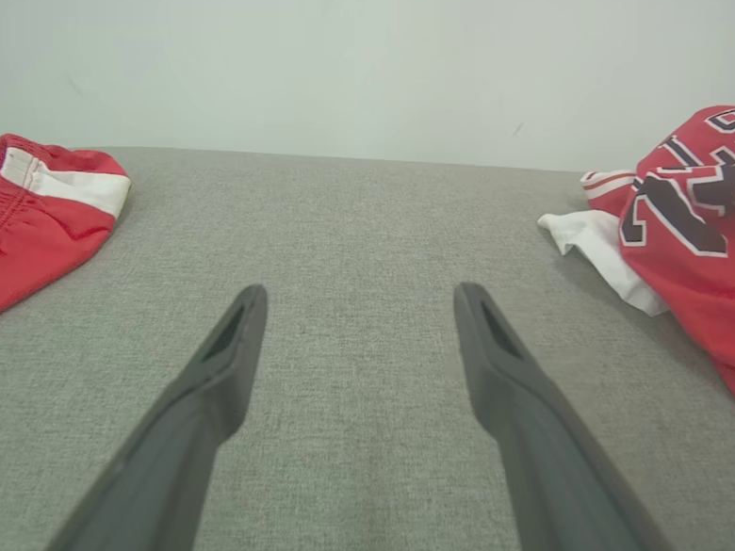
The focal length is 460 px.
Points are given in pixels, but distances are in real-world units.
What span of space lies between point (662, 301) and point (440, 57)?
457 millimetres

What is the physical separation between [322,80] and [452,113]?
18.3 cm

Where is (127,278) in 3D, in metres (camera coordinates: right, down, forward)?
(-0.144, 0.002, 0.270)

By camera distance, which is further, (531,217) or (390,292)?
(531,217)

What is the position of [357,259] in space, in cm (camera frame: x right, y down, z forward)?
(-0.6, -1.0, 29.8)

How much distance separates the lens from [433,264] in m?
0.299

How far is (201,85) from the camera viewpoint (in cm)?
61.1

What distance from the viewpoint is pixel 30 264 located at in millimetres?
259

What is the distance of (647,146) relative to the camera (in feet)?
2.208

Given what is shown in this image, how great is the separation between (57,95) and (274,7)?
12.67 inches

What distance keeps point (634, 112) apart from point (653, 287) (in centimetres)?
50.9

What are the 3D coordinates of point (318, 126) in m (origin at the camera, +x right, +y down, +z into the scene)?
(-0.068, -0.208, 0.643)

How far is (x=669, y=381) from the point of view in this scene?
9.27 inches

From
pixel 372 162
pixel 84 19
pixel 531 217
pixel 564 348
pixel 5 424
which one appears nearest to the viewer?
pixel 5 424

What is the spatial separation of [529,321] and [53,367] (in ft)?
0.817

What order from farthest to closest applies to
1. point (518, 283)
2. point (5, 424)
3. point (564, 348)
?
point (518, 283) → point (564, 348) → point (5, 424)

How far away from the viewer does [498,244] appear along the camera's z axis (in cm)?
32.6

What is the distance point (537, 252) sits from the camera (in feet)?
1.056

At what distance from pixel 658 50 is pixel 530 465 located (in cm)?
72.5

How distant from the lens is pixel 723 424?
21.9 cm

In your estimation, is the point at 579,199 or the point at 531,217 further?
the point at 579,199

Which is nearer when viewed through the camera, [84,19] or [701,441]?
[701,441]

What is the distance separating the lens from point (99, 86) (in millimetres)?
606
